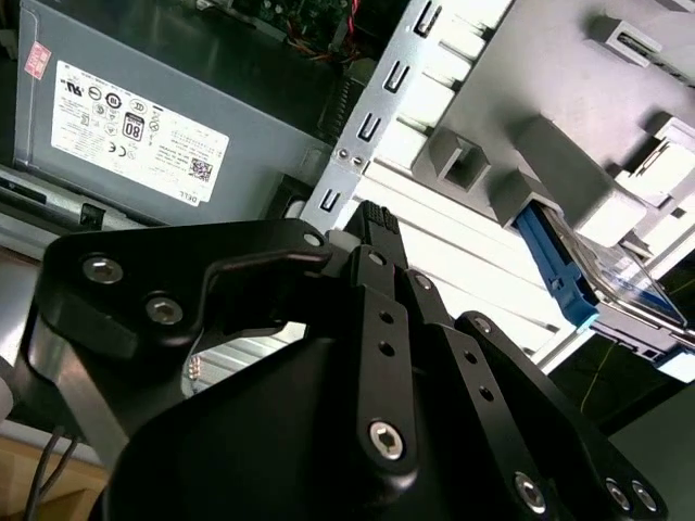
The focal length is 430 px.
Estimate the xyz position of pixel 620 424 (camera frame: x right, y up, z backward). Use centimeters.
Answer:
(113.3, -68.9, -175.4)

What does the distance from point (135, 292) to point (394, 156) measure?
313mm

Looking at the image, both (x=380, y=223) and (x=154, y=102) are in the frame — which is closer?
(x=380, y=223)

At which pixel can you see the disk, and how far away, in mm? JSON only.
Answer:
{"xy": [556, 272], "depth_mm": 274}

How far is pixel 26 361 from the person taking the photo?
7.8 cm

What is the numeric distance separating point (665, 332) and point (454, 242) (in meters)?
0.187

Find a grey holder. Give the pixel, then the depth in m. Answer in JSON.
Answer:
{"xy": [566, 140], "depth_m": 0.284}

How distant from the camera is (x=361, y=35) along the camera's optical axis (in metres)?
0.171

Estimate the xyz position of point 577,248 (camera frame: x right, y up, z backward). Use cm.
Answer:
(15.7, 0.7, -28.9)

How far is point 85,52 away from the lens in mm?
179

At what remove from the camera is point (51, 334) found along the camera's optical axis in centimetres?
7.1

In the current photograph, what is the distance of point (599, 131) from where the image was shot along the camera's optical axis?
333mm

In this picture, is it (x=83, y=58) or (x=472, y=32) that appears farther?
(x=472, y=32)

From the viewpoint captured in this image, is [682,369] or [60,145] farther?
[682,369]

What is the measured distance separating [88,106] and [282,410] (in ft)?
0.612

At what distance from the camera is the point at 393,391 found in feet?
0.243

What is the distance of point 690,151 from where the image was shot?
326mm

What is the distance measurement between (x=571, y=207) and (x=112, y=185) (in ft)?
0.797

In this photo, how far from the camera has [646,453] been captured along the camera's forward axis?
1663mm
